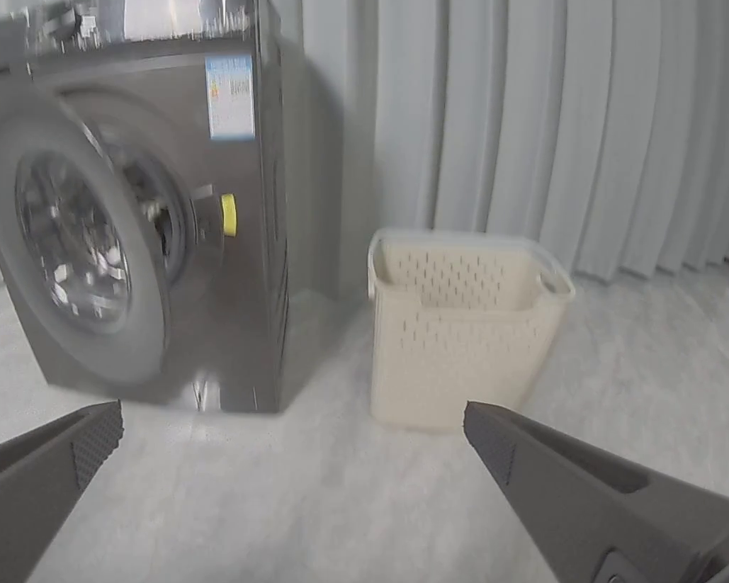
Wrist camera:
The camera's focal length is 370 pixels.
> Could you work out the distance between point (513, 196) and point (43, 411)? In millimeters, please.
1443mm
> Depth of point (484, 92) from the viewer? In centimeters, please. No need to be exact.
95cm
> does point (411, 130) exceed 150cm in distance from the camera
No
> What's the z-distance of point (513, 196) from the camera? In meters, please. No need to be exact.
1.13m
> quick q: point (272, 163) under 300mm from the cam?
No
